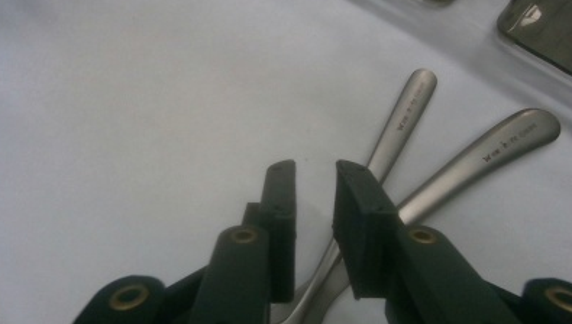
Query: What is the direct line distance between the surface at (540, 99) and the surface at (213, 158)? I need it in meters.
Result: Approximately 0.157 meters.
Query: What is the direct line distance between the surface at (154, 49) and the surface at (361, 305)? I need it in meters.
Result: Approximately 0.170 meters.
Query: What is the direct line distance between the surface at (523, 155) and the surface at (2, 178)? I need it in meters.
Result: Approximately 0.250 meters.
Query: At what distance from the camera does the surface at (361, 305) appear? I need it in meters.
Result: Approximately 0.123 meters.
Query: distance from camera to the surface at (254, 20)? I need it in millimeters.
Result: Approximately 180 millimeters.
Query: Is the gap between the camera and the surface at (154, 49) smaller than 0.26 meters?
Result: Yes.
